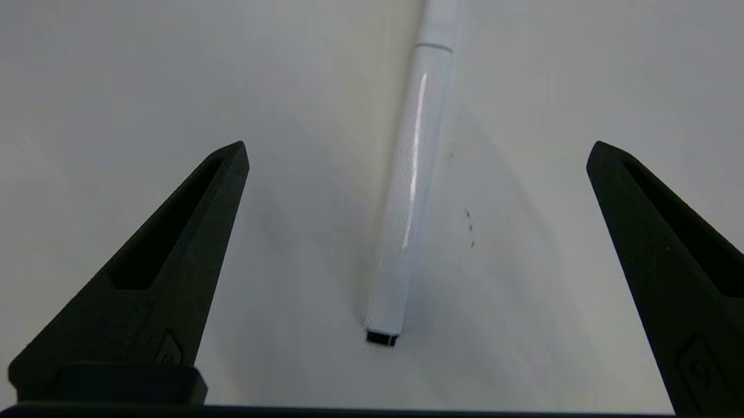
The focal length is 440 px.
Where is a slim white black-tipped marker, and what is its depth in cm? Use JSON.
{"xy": [415, 165], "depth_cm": 19.6}
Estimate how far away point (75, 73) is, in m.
0.204
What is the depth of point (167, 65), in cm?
20.6
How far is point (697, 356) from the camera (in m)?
0.080
